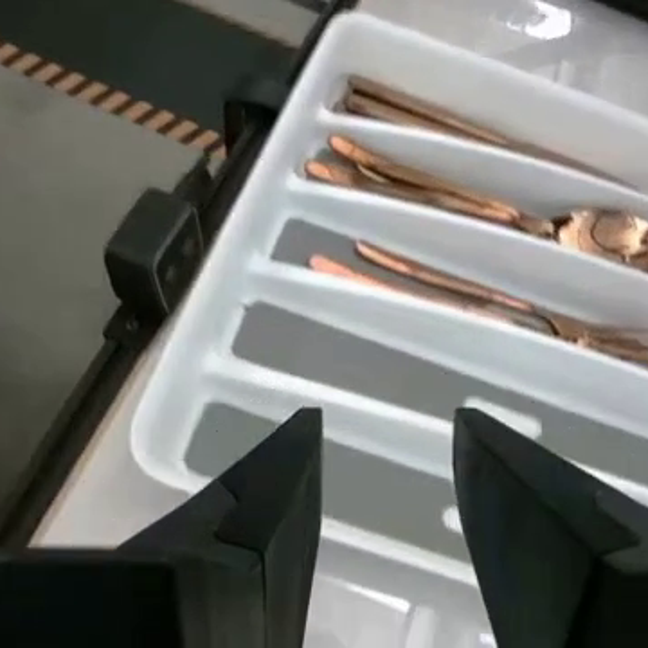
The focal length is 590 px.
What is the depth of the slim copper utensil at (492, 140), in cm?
38.5
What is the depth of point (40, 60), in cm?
148.3
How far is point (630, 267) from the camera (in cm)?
32.5
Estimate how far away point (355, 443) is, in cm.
28.0
